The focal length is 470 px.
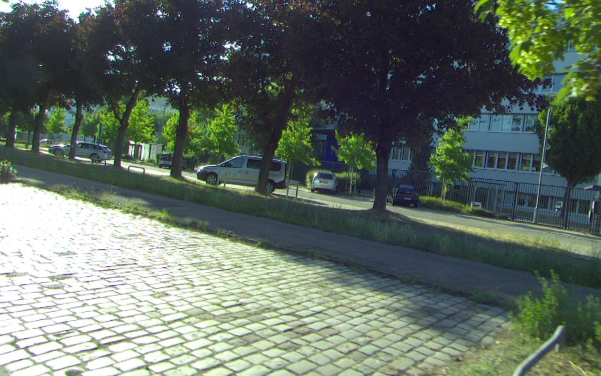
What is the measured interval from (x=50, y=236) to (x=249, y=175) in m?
17.7

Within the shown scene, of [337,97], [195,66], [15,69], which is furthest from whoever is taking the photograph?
[15,69]

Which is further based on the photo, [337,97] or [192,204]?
[337,97]

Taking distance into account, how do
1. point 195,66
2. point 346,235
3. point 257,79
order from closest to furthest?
point 346,235 → point 257,79 → point 195,66

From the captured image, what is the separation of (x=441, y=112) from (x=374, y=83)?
3.05 metres

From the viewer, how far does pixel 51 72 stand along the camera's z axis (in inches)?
1293

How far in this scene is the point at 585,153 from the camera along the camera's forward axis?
32.4 meters

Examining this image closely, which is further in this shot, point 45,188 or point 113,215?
point 45,188

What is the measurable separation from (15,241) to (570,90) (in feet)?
23.9

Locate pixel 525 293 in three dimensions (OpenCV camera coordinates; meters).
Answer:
(3.23, 1.46, 6.39)

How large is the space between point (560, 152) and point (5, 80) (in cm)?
4032

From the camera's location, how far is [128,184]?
1665 cm

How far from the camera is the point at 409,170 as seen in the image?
47.5 m

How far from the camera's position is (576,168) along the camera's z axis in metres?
33.8

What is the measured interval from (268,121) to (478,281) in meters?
13.5

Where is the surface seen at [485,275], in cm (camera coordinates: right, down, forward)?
(308, 139, 748)

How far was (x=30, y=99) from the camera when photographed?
38.7 metres

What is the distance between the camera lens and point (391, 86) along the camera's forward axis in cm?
1479

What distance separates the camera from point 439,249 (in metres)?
9.40

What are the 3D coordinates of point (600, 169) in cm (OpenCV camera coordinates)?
(2317, -136, 3364)

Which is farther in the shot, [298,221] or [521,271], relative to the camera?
[298,221]

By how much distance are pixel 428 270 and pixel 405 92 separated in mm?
8068

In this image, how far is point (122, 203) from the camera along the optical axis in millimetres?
12355
